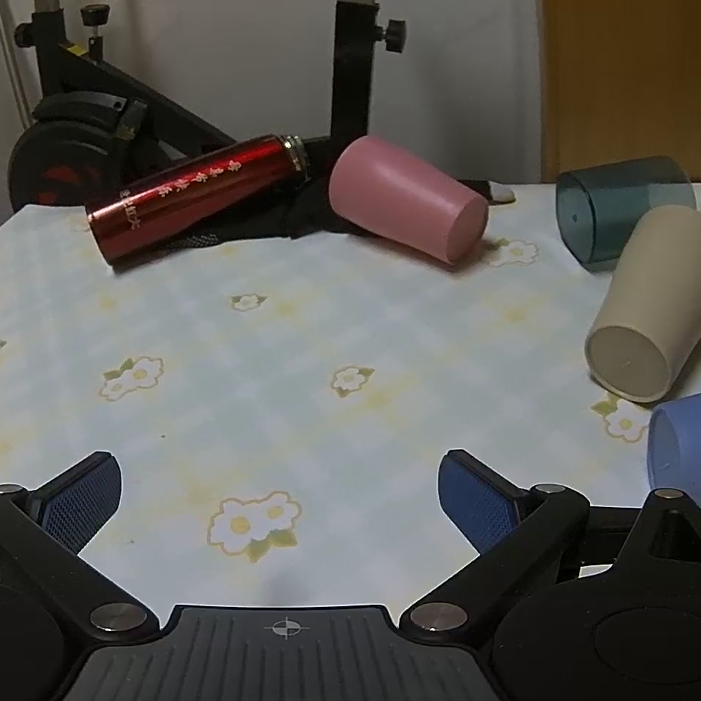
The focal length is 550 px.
Using the usual image convention with the origin at the top-left corner, which has a smaller row index: the exercise bike near (141, 97) or the pink cup near (407, 209)?
the exercise bike

If the red flask near (196, 195) is tapped gently on its left side as the camera sees it, so it shifts a bit, are the pink cup near (407, 209) and the red flask near (196, 195) further apart or closer together afterwards?
closer together

Does the right side of the frame lie nearer to the red flask near (196, 195) than the left side does?
no

Is this statement false or true: the pink cup near (407, 209) is not to the right of the teal translucent cup near (622, 217)?
true

If crop_x is updated from the teal translucent cup near (622, 217)'s center x to the exercise bike near (141, 97)'s center x, does the crop move toward the right or left?
left

If a horizontal line swept down the image from its top edge, which would it touch first, the pink cup near (407, 209) or the exercise bike near (141, 97)?
the exercise bike

